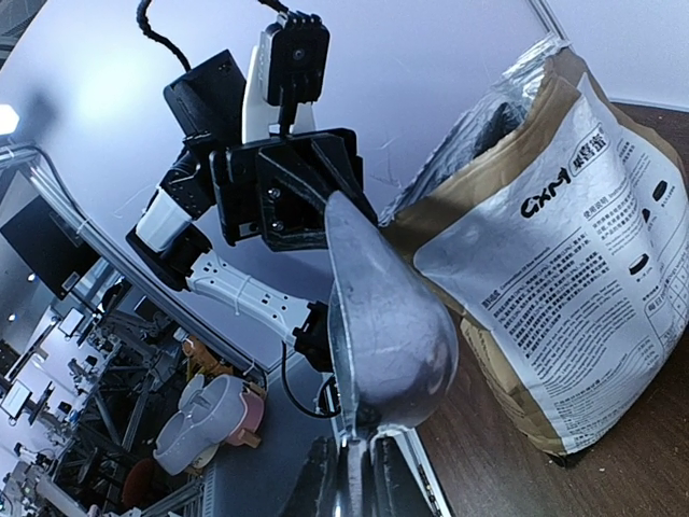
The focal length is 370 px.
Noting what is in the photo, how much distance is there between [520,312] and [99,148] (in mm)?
720

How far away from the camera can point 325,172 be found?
0.654ft

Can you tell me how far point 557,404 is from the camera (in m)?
0.215

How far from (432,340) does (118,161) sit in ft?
2.278

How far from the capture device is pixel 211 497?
0.599m

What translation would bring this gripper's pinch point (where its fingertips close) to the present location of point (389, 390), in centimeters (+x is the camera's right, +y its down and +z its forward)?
(0.8, -2.0, -0.3)

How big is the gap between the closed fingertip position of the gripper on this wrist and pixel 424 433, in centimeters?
39.4

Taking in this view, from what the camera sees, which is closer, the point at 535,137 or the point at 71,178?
the point at 535,137

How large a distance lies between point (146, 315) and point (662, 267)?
139.7 cm

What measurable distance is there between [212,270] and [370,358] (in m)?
0.482

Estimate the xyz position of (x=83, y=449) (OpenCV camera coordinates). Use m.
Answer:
(-2.267, 1.648, 2.227)

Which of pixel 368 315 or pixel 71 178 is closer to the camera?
pixel 368 315

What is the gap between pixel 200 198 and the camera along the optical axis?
32.0 cm

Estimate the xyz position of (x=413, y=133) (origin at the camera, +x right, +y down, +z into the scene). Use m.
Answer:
(0.124, -0.238, 0.675)

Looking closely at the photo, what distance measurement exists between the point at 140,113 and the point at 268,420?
639mm

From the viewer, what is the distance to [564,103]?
179 mm

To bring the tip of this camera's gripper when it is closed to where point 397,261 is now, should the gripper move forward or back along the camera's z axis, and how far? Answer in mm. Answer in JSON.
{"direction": "forward", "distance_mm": 21}

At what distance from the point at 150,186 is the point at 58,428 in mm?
3079

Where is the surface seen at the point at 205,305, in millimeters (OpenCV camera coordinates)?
(-306, 104, 728)

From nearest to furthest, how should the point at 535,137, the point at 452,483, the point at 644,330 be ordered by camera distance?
the point at 535,137, the point at 644,330, the point at 452,483

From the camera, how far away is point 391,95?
0.640 meters

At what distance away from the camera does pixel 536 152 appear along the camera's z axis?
7.13 inches

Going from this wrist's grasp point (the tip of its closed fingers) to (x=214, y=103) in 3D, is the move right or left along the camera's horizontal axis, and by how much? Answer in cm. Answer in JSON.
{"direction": "left", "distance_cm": 10.4}

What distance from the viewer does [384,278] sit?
0.106m

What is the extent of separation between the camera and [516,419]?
0.915 feet

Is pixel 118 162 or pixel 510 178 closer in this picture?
pixel 510 178

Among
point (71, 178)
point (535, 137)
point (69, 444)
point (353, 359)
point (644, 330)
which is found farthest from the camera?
point (69, 444)
